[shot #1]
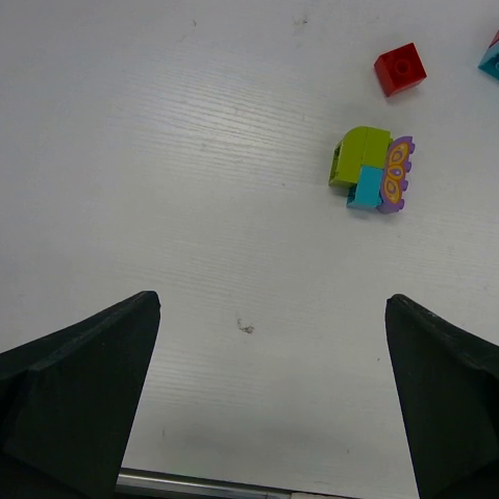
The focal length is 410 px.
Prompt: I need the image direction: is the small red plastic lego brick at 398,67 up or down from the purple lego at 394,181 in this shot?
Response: up

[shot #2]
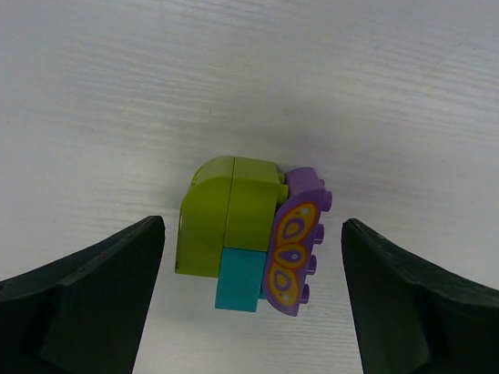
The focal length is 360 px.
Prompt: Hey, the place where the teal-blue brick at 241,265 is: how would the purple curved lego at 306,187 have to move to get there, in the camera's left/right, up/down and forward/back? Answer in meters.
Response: 0.027 meters to the left / 0.033 meters down / 0.006 meters forward

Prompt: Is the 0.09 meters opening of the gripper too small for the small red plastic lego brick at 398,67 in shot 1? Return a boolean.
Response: false

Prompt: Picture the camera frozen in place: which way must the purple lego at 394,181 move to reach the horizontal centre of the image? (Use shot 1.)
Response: left

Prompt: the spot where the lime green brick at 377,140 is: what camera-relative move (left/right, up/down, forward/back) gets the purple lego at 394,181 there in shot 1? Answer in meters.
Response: 0.014 meters to the left / 0.033 meters up / 0.002 meters back

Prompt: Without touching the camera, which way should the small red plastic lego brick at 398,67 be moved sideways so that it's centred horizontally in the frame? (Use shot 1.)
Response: left

